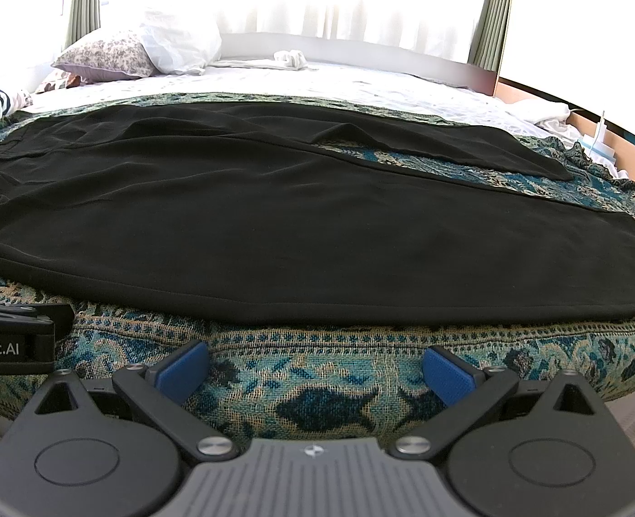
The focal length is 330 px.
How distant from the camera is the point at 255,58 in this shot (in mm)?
1503

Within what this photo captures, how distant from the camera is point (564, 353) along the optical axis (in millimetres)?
153

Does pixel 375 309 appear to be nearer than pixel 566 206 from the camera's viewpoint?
Yes

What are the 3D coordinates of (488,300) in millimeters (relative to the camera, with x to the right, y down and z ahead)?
(104, 25, 187)

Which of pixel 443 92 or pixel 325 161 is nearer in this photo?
pixel 325 161

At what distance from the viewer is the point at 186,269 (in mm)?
181

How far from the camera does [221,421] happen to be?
0.119 metres

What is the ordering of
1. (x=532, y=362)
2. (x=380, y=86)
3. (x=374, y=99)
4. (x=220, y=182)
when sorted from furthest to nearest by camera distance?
(x=380, y=86) > (x=374, y=99) > (x=220, y=182) > (x=532, y=362)

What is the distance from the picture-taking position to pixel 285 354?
146 millimetres

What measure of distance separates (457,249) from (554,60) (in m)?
1.403

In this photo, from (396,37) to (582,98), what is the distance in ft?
3.281

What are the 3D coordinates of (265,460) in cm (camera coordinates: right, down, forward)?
(-0.9, 3.5, 5.2)

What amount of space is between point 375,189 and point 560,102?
4.000 ft

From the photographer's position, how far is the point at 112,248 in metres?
0.187

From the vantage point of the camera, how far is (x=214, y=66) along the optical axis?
3.862 ft

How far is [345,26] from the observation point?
56.52 inches

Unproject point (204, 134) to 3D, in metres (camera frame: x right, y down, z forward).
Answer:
(-0.120, -0.133, 0.336)

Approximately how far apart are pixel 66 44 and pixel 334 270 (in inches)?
77.58

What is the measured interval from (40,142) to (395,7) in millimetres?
1722

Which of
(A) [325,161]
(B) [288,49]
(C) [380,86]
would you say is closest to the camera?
(A) [325,161]

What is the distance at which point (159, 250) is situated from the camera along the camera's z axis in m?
0.191

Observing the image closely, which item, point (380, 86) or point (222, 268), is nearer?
point (222, 268)

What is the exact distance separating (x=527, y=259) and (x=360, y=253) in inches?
5.61
